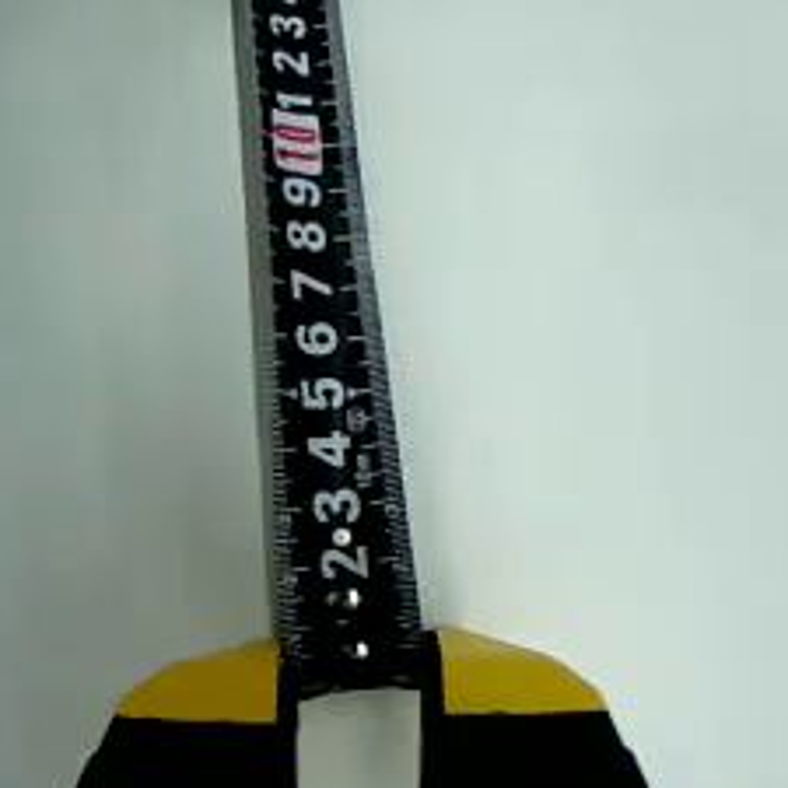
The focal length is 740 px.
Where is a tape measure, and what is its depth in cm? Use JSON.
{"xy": [344, 593], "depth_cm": 11.7}
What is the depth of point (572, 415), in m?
0.135
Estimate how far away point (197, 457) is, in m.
0.135
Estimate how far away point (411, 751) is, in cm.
11.8
